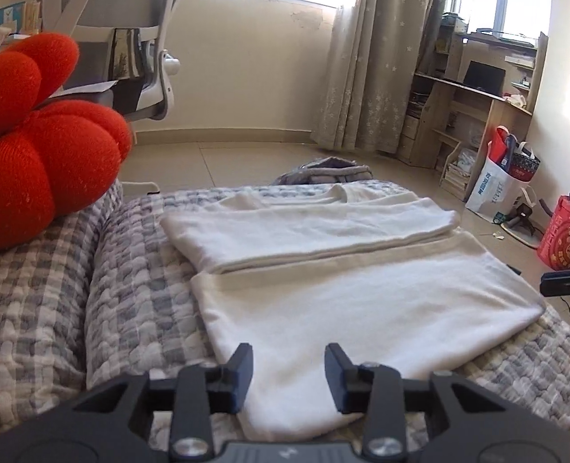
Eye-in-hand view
point [54, 374] distance to camera = 0.21 m
point [414, 136] depth value = 2.28 m
proximity winner point [400, 7] vs point [210, 244] = Point [210, 244]
point [208, 237] range from camera = 0.33 m
